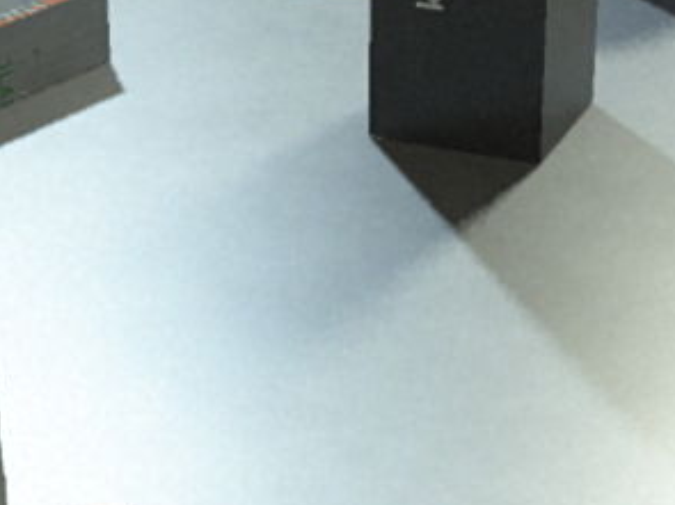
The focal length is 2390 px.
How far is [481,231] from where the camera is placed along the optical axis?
2.991 feet

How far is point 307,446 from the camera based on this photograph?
77.1cm

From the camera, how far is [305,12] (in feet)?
3.683

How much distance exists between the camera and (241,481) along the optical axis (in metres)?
0.752

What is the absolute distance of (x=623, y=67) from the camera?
1060 millimetres
